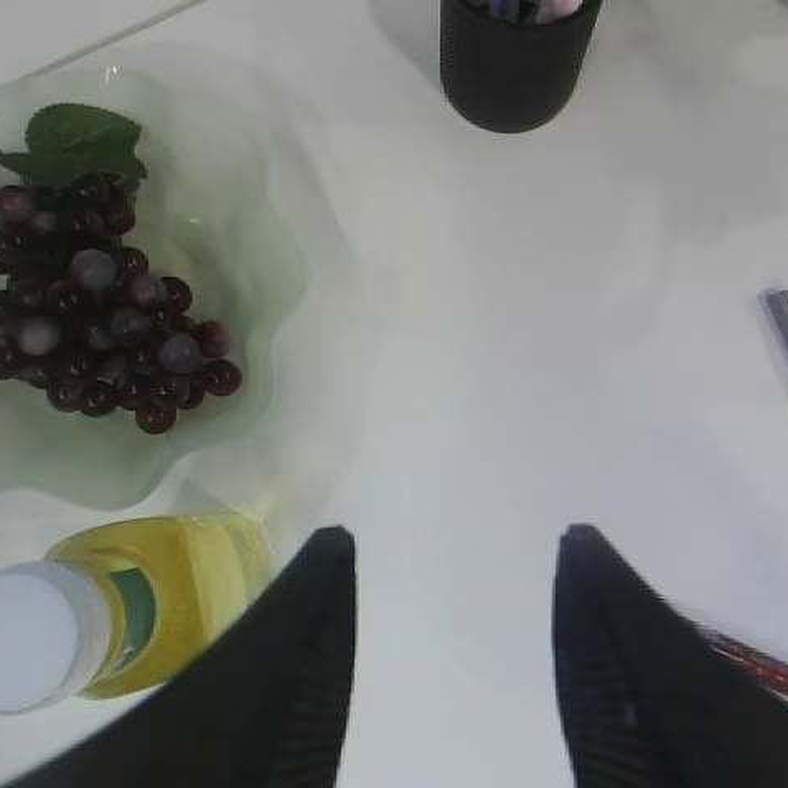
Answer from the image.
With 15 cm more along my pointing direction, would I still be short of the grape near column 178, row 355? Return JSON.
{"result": true}
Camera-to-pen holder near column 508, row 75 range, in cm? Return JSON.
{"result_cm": 41.0}
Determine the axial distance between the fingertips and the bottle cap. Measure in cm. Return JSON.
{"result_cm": 8.0}
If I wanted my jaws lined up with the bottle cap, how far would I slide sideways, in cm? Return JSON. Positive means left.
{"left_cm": 11.5}
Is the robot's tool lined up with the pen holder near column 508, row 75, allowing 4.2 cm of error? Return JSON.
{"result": false}
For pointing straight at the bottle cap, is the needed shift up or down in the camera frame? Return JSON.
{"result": "down"}
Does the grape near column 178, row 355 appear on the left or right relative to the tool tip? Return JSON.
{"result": "left"}
